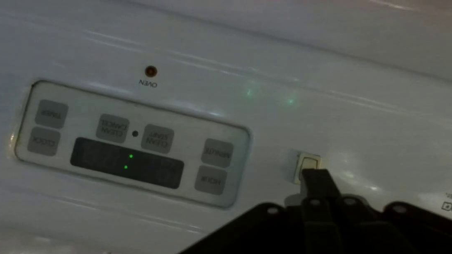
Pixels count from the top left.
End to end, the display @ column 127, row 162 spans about 7 cm.
